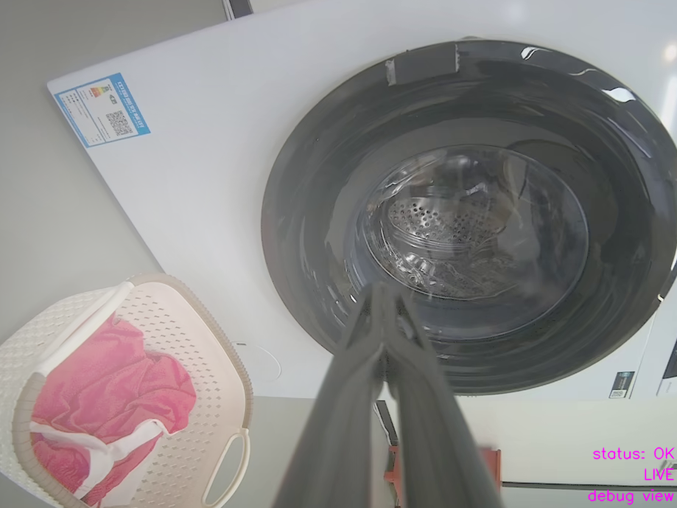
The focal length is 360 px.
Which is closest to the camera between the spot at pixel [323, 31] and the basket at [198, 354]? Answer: the spot at pixel [323, 31]
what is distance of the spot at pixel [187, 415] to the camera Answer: 600 mm
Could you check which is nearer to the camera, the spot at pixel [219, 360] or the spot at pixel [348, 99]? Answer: the spot at pixel [348, 99]
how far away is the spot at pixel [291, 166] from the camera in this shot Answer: 431 mm
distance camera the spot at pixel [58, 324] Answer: 445 mm
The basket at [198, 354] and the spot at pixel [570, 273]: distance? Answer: 563 mm
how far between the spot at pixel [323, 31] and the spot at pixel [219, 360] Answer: 490 mm
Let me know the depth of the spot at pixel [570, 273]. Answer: 449 mm
